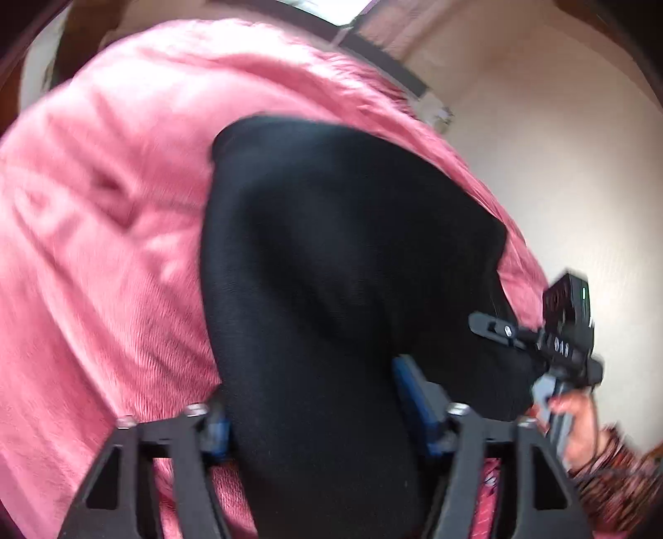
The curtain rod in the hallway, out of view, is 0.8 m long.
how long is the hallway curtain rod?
The hallway curtain rod is 0.8 m long.
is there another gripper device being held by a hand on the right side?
Yes, a hand on the right is holding another black device.
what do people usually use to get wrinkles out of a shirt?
an iron or a steamer
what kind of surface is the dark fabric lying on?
It's lying on soft, rumpled pink bedding.
How far apart are the spot at pixel column 317, row 442 and the black pants located at column 344, row 257 in real space, point to point?
approx 8.8 cm
Is the spot at pixel column 317, row 442 set back farther from the camera than the black pants located at column 344, row 257? Yes or no?
no
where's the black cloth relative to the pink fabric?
on top of the pink fabric
